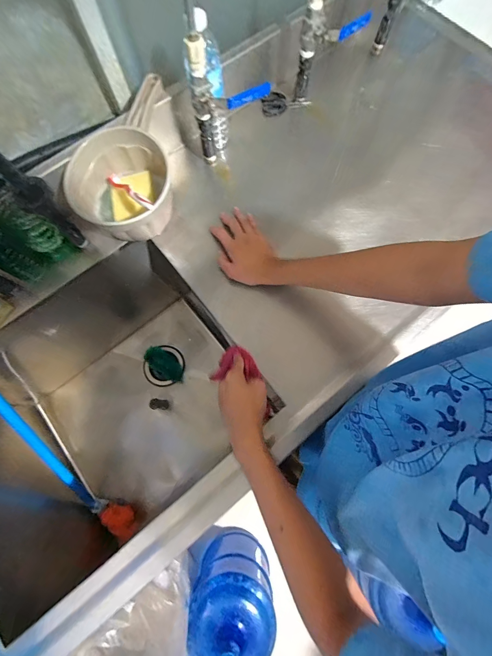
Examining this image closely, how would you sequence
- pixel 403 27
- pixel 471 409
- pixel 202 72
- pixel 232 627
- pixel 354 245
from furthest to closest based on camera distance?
pixel 232 627 → pixel 403 27 → pixel 354 245 → pixel 202 72 → pixel 471 409

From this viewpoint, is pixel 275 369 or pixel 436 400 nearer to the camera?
pixel 436 400

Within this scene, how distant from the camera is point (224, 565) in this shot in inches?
35.85

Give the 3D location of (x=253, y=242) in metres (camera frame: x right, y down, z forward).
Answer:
(0.014, -0.153, 0.527)

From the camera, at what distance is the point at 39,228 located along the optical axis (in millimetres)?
498

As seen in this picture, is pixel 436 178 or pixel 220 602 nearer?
pixel 436 178

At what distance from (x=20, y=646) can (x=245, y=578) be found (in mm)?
613

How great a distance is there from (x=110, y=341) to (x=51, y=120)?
1.810ft

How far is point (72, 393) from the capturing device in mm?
853

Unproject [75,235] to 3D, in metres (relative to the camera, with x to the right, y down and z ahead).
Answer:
(-0.308, -0.168, 0.529)

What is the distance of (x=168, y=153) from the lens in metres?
0.61

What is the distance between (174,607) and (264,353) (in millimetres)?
657

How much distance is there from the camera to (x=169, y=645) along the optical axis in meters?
0.62

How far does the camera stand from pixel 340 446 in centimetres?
38.8

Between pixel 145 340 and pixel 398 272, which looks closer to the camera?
pixel 398 272

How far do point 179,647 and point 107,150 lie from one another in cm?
104.1

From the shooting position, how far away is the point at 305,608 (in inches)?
12.18

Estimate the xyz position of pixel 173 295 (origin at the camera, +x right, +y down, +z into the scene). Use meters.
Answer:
(-0.214, -0.096, 0.863)

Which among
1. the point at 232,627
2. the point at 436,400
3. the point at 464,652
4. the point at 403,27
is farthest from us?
the point at 232,627

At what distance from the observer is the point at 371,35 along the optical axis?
666 mm

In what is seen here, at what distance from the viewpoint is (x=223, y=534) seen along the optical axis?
3.642 ft

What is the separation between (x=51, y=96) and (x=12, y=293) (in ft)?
1.18

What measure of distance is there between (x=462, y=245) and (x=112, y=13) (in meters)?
0.62
